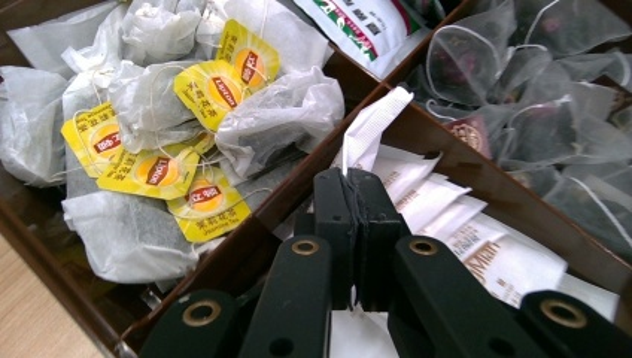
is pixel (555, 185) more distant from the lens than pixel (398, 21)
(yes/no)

No.

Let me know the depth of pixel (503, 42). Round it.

Roughly 16 centimetres.

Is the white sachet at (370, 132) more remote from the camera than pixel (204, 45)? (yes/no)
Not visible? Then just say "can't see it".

No.

